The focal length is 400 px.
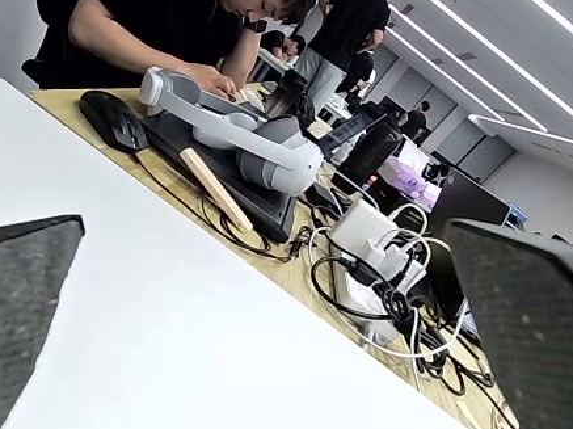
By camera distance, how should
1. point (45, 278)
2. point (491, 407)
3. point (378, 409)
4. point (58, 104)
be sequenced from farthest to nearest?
point (491, 407)
point (58, 104)
point (378, 409)
point (45, 278)

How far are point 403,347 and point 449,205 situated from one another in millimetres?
562

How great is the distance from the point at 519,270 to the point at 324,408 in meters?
0.27

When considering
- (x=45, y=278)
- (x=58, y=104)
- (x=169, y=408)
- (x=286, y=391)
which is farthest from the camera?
(x=58, y=104)

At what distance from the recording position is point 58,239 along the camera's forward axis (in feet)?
0.26

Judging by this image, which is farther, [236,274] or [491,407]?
[491,407]

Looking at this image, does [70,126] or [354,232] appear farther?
[354,232]

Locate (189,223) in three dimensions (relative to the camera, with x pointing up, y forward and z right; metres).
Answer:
(-0.009, 0.385, -0.096)

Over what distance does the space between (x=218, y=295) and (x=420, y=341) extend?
307 millimetres

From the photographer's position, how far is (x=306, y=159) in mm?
528

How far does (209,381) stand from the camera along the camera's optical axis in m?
0.25

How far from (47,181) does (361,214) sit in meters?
0.42

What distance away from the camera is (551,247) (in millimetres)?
65

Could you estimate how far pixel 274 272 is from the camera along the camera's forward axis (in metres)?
0.44

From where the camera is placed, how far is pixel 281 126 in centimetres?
53.4

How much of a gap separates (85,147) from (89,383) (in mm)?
245

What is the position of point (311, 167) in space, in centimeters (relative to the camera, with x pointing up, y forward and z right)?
(6.4, 53.9, 3.3)

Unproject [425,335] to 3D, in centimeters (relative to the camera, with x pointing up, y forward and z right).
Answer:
(-15.8, 52.9, 18.1)

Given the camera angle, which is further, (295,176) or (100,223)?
(295,176)

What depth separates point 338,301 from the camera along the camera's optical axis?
484mm

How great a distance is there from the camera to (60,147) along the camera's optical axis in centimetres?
34.3

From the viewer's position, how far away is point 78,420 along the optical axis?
0.599ft

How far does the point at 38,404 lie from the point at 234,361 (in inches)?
5.10
